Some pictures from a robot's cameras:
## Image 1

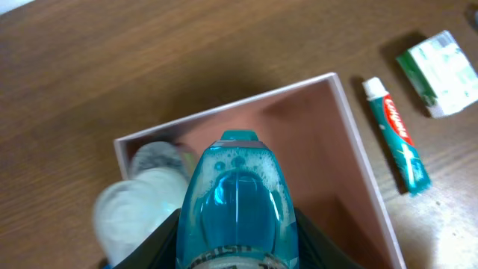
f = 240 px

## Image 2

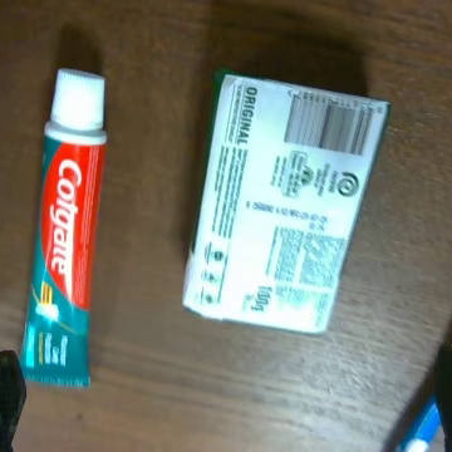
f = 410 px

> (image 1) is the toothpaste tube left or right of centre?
right
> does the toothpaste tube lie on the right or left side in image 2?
left
